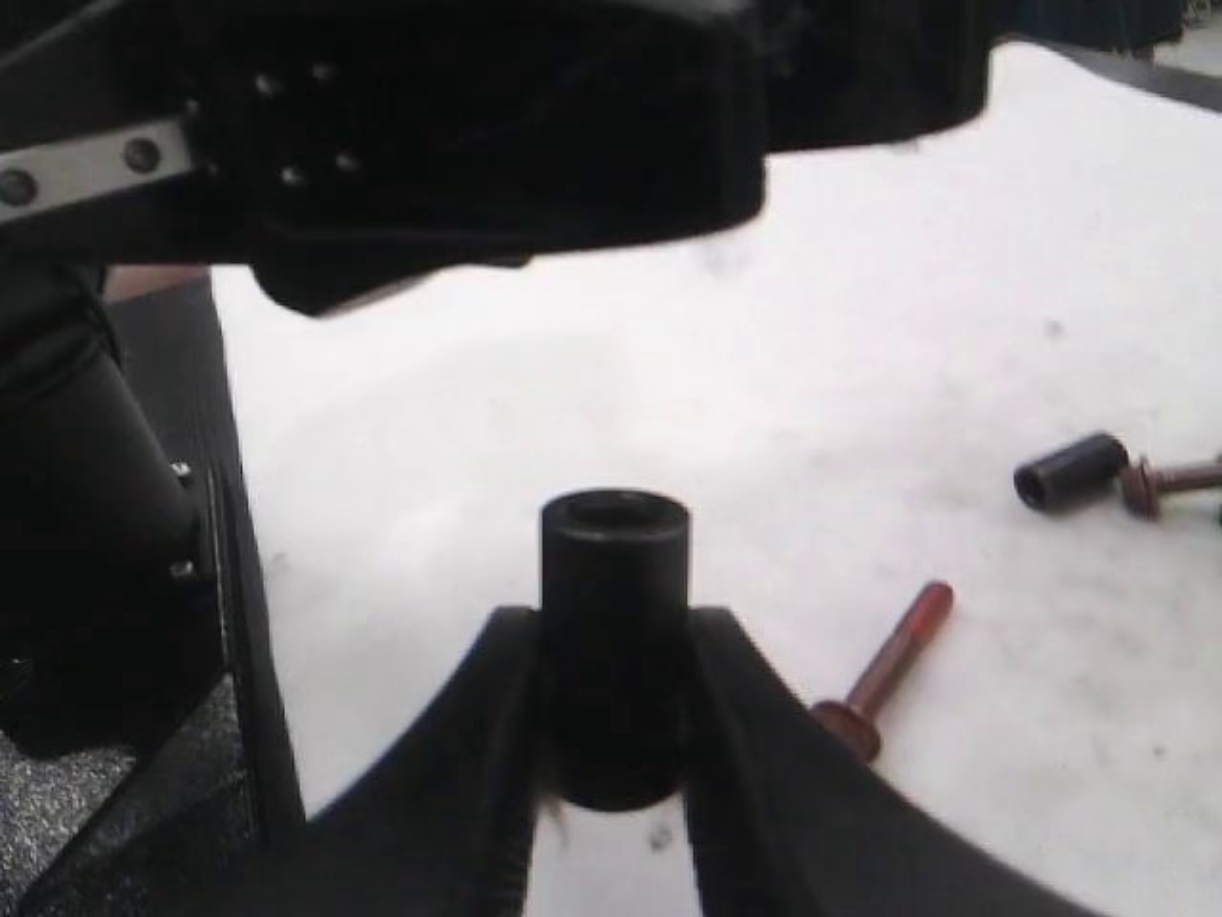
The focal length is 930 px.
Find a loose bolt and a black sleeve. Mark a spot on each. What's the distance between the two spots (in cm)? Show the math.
Loose bolt: pixel (883, 669), depth: about 26.6 cm
Black sleeve: pixel (613, 553), depth: about 10.3 cm
Offset across the image: about 9.5 cm
Depth offset = 26.6 - 10.3 = 16.3 cm
Total distance = sqrt(offset across the image^2 + depth offset^2) = sqrt(9.5^2 + 16.3^2) = 18.9 cm
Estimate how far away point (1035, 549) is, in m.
0.31
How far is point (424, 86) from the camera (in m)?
0.12
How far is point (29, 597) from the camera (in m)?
0.33
